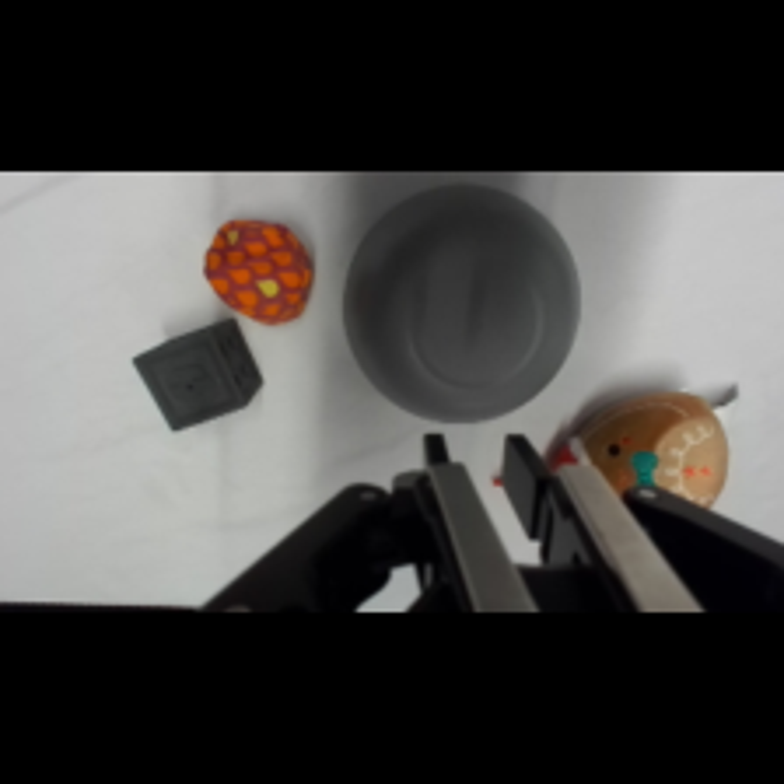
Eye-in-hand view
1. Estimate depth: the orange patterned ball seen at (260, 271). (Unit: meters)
~0.267 m
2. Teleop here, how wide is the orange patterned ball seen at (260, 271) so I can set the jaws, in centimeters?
~6.5 cm
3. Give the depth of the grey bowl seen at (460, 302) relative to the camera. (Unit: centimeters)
~26.2 cm
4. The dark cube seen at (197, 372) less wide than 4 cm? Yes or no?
no
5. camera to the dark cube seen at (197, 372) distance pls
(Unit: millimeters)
~281 mm
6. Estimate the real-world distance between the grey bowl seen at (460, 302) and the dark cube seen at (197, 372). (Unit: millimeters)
~177 mm
